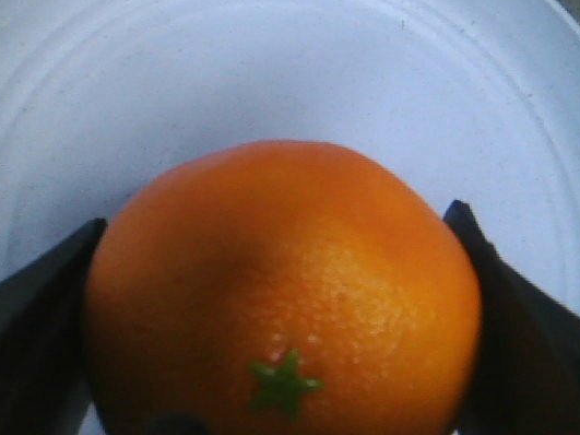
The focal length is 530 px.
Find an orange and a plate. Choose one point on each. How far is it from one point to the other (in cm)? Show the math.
Orange: pixel (273, 265), depth ≈ 7.8 cm
Plate: pixel (130, 44), depth ≈ 17.4 cm
Gap in the image plane ≈ 7.1 cm
Depth gap = 17.4 − 7.8 = 9.6 cm
Total distance = √(gap in the image plane² + depth gap²) = √(7.1² + 9.6²) = 11.9 cm
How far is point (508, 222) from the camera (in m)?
0.183
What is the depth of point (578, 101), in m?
0.179
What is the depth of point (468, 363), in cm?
8.7
